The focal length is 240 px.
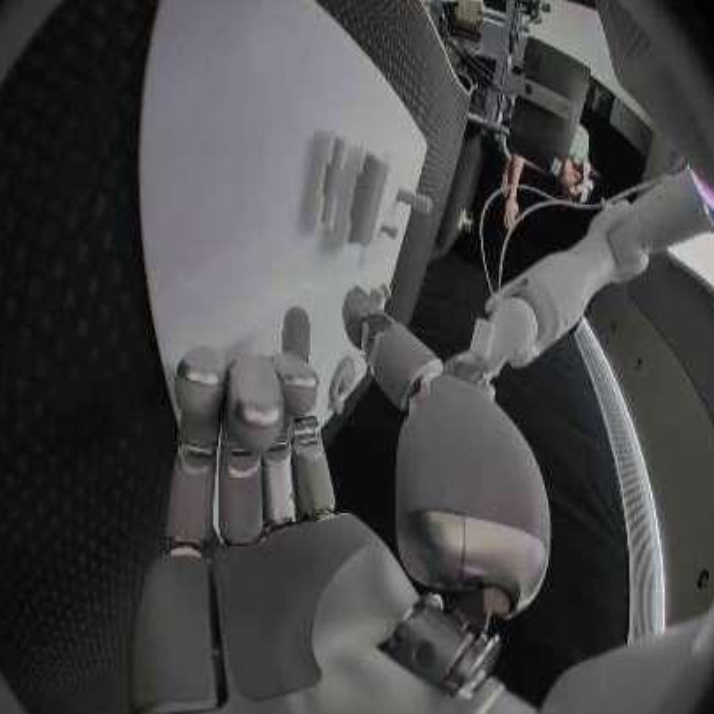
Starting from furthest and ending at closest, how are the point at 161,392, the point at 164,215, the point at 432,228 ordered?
the point at 432,228
the point at 161,392
the point at 164,215

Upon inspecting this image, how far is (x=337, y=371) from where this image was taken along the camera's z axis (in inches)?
13.78

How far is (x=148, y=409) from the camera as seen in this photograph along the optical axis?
104 mm

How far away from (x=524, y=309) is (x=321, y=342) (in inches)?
13.08

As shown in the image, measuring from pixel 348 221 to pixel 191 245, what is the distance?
0.152 meters

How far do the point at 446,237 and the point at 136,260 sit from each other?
5.318ft

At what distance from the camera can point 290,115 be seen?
115mm

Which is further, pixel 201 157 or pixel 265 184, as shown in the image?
pixel 265 184

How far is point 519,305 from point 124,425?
48.7 cm

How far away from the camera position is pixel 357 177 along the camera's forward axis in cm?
20.1

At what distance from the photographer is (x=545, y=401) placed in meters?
1.459

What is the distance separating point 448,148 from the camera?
0.479 m

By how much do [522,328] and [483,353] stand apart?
74 mm

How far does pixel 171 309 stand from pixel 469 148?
5.111ft

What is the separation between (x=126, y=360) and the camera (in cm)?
8.4

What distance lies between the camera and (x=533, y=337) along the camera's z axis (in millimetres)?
336

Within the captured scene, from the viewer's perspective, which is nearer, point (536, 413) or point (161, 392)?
point (161, 392)

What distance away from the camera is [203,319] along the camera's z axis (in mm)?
122

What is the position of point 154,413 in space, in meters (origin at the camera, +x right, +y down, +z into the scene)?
(-0.121, 0.025, 0.108)

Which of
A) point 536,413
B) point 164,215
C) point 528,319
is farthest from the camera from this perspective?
point 536,413

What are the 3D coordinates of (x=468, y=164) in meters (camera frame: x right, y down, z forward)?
(0.659, -0.902, 1.157)

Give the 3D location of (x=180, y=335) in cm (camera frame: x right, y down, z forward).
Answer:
(-9.8, -1.1, 11.0)

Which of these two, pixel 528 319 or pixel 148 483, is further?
pixel 528 319
